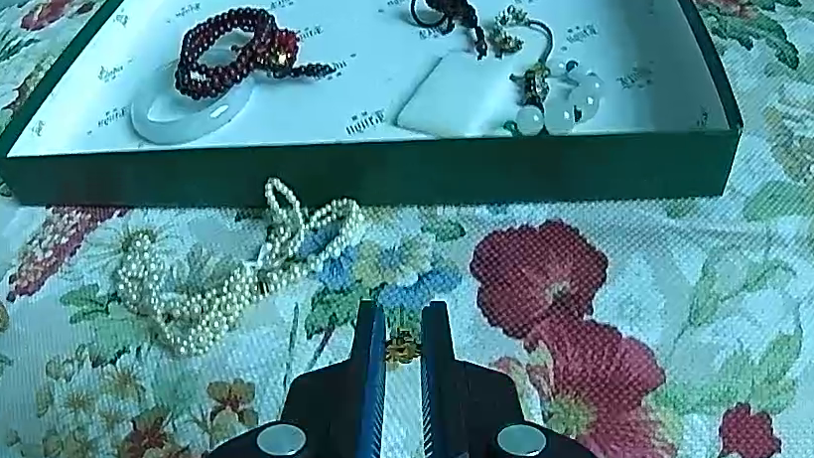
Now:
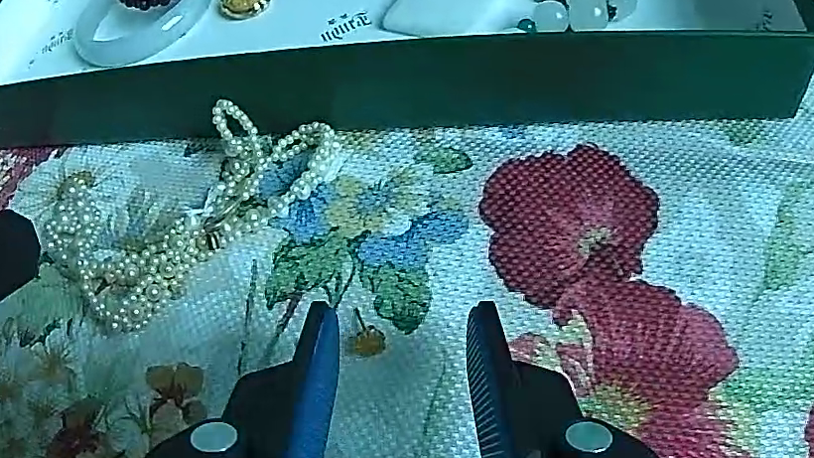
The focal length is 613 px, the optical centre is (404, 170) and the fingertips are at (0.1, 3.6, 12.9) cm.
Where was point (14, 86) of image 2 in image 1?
[80, 156]
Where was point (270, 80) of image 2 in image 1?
[312, 167]
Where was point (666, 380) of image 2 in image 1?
[609, 390]
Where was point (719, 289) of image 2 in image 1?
[652, 326]
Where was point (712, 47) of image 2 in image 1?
[657, 143]
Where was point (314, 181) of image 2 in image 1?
[343, 244]
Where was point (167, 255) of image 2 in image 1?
[226, 297]
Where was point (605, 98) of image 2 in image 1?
[570, 184]
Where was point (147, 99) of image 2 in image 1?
[202, 174]
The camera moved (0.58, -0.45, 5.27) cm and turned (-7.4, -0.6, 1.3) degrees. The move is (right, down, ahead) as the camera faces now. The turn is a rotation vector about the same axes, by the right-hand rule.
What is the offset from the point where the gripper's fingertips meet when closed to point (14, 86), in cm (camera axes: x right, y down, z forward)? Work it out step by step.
Match in image 1: (80, 156)
Lens distortion: too large to triangulate
Depth by eye ≈ 18.1 cm
Right of the camera ≈ -13.6 cm
Down from the camera ≈ -2.9 cm
Offset = (right, down, depth) - fingertips = (-13.6, -2.9, 18.1) - (0.1, 3.6, 12.9) = (-13.7, -6.5, 5.2) cm
Would closing now pinch that exact spot? no
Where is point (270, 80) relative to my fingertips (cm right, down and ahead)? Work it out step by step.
Match in image 1: (312, 167)
Lens distortion: small
With the camera's turn undone = (312, 167) rotated by (7.4, 0.6, -1.3) degrees = (317, 89)
Disparity in x = 317 - 270 = 47 px
Pixels from centre = 317 - 404 = -87 px
Depth = (focal length × move right - pixels from centre × move ahead) / disparity = (613 × 0.58 - (-87) × 5.27) / 47 = (355.54 - (-458.49)) / 47 = 814.03 / 47 = 17.3 cm
Right of the camera = (x - centre x) × depth / focal length = (270 - 404) × 17.3 / 613 = -3.8 cm
Down from the camera = (y - centre y) × depth / focal length = (80 - 170) × 17.3 / 613 = -2.5 cm
Offset = (right, down, depth) - fingertips = (-3.8, -2.5, 17.3) - (0.1, 3.6, 12.9) = (-3.9, -6.1, 4.4) cm
Would closing now pinch that exact spot? no
